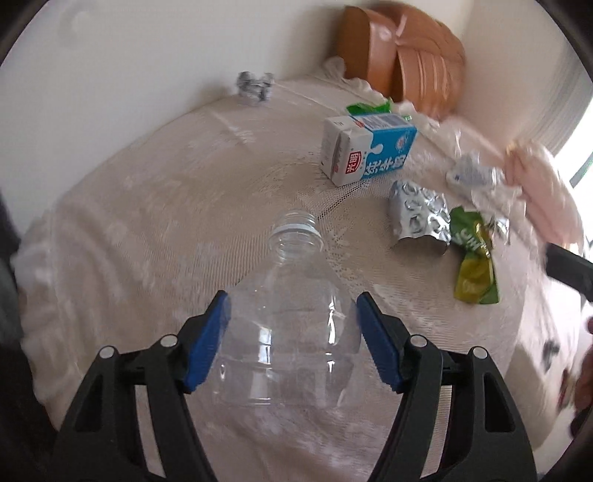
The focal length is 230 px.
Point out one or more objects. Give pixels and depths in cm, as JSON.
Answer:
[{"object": "round table", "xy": [141, 208], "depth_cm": 20.7}, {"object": "green wrapper", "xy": [367, 108], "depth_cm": 27.7}, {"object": "silver foil blister sheet", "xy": [417, 215], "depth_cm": 19.5}, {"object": "blue-and-white milk carton", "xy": [365, 148], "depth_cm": 19.9}, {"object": "brown wooden headboard", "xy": [408, 71], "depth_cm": 43.1}]

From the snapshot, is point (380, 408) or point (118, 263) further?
point (118, 263)

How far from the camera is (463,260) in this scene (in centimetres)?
21.0

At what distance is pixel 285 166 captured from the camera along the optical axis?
24.8 cm

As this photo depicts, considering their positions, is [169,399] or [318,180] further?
[318,180]

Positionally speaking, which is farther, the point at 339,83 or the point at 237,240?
the point at 339,83

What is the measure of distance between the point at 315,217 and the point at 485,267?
0.643 ft

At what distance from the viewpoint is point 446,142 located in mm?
315

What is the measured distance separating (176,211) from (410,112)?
431mm

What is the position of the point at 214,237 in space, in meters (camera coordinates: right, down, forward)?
(-0.071, -0.004, 0.198)

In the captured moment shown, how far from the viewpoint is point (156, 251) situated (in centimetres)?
18.4

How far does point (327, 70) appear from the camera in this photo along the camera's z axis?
0.403 m

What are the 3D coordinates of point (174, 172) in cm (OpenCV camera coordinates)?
(-14.0, -8.1, 23.6)

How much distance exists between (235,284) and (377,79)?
0.526m

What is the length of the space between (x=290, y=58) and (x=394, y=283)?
0.456m

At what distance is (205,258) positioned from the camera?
0.187 m

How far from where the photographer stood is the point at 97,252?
17.6 centimetres

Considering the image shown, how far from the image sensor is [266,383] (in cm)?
12.7
